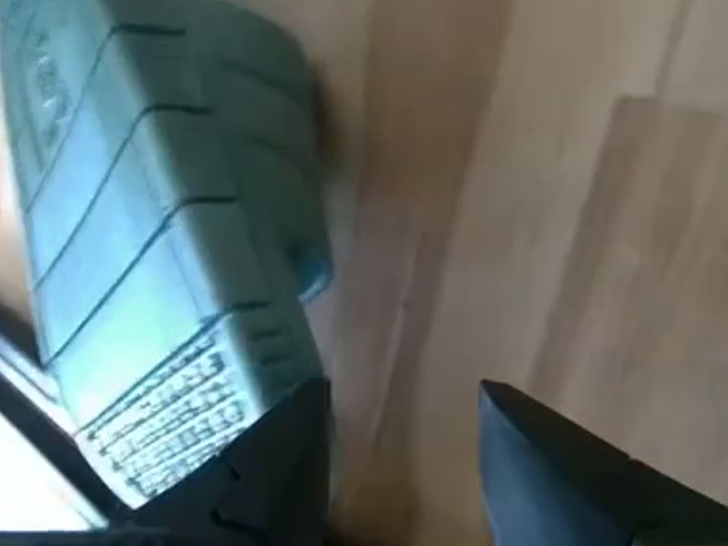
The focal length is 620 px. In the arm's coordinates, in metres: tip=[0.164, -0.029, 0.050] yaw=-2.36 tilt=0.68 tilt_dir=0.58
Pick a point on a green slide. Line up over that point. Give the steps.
Green slide: at (153, 224)
Spot straight below the gripper: (559, 331)
Gap right in the image ~ -0.066 m
Gap up in the image ~ 0.030 m
Image right, in the arm's axes = (cos(yaw), sin(yaw)) = (cos(-2.36), sin(-2.36)) = (-0.710, -0.704)
Image up, in the arm's axes = (-sin(yaw), cos(yaw)) = (0.704, -0.710)
Move = gap right * image right + gap up * image up = -0.066 * (-0.710, -0.704) + 0.030 * (0.704, -0.710) = (0.068, 0.025) m
Target = tip + move = (0.164, -0.029) + (0.068, 0.025) = (0.232, -0.004) m
Distance to move = sqrt(0.068**2 + 0.025**2) = 0.072 m
Lined up already (within 0.02 m)? 0.072 >= 0.02, so no
